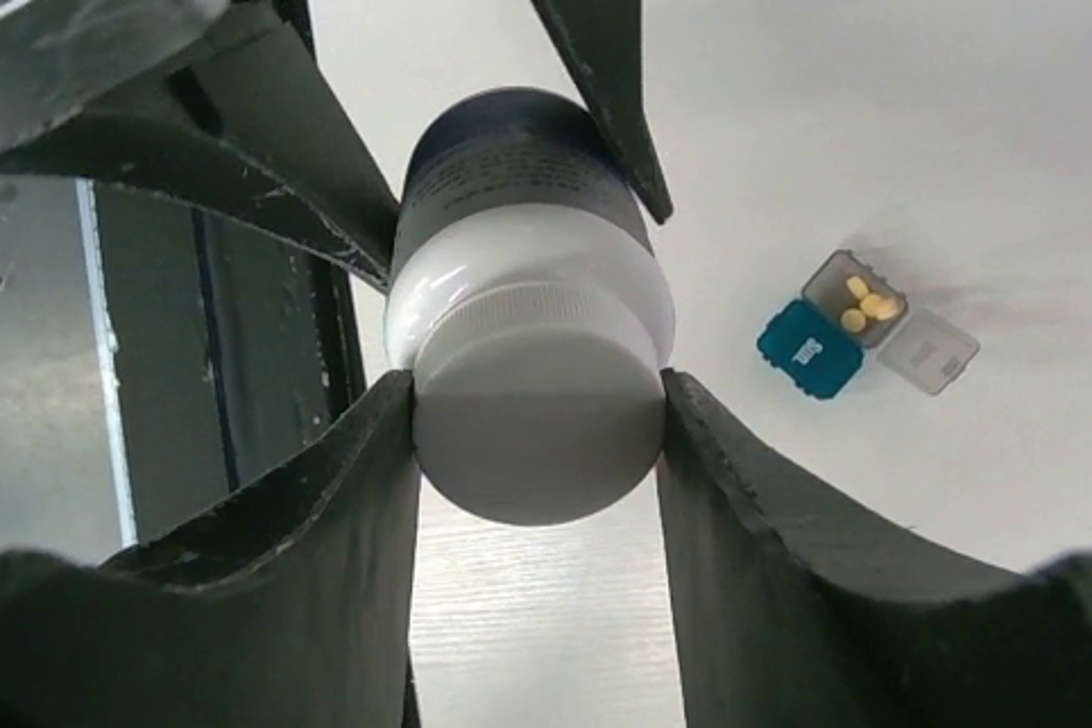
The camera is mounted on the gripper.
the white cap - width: 4 cm
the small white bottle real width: 5 cm
